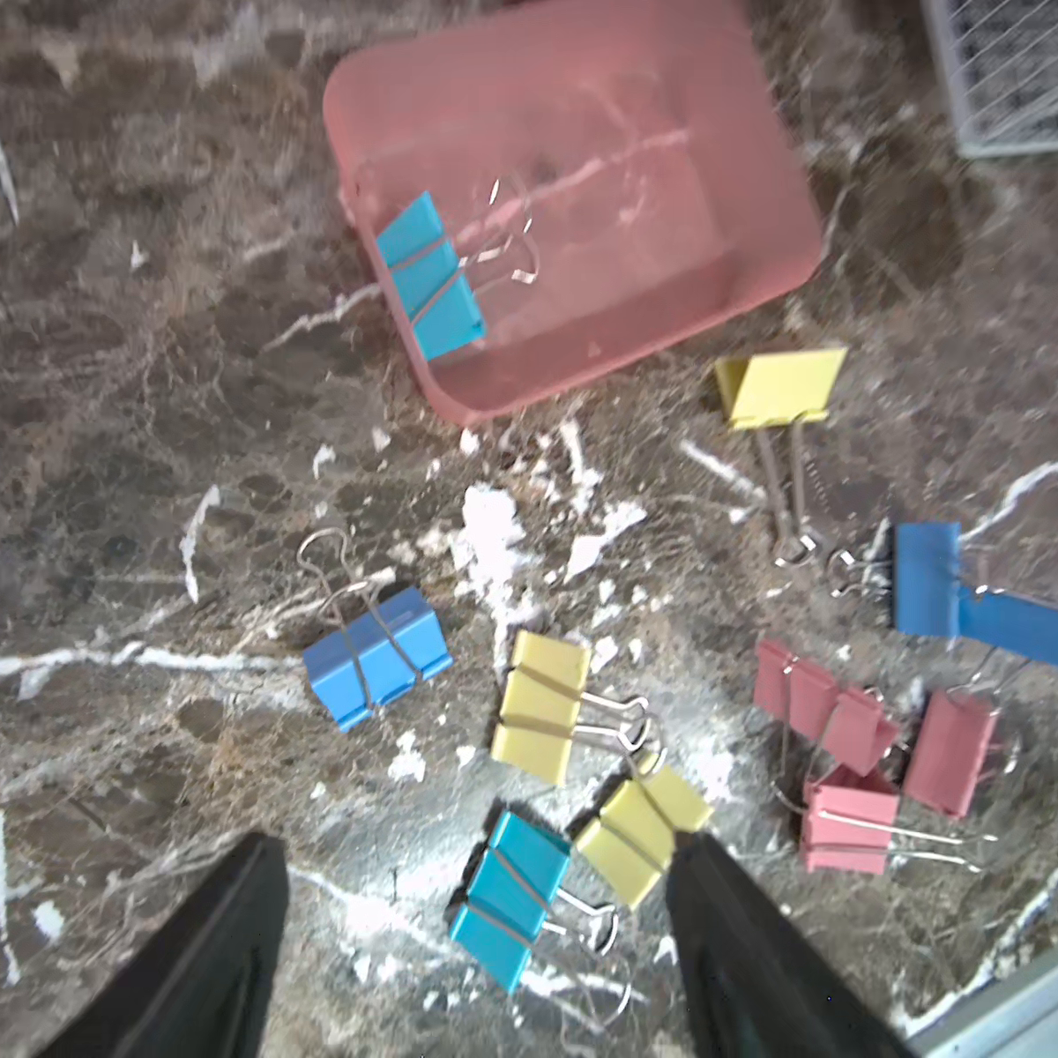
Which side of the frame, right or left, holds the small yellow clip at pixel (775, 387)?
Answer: Right
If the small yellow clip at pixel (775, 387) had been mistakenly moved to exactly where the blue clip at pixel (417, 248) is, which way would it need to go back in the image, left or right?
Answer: Right
